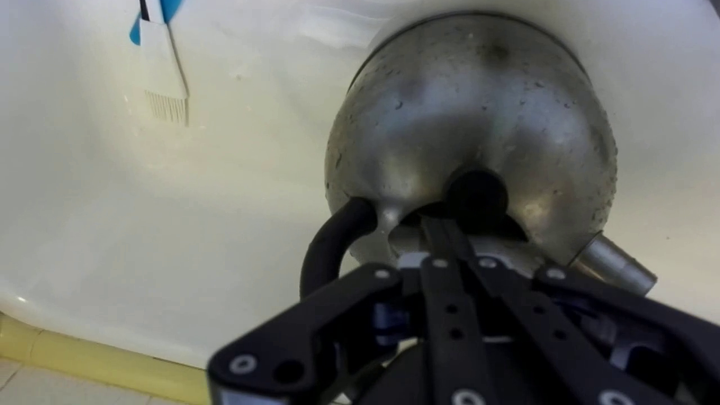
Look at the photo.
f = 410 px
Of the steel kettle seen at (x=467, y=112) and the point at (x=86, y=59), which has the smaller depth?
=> the steel kettle seen at (x=467, y=112)
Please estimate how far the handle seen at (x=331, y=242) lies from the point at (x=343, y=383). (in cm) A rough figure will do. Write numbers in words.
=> nine centimetres
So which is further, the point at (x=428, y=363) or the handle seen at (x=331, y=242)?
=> the handle seen at (x=331, y=242)
